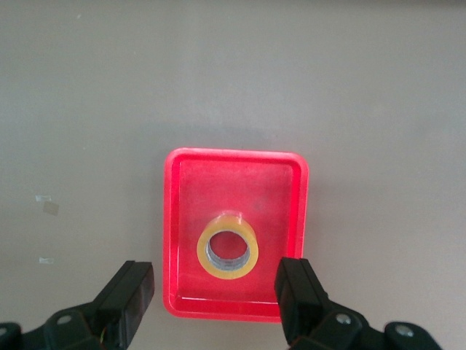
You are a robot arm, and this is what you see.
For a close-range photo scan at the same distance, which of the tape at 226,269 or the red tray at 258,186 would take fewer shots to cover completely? the tape
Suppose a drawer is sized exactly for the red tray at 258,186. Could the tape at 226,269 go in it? yes
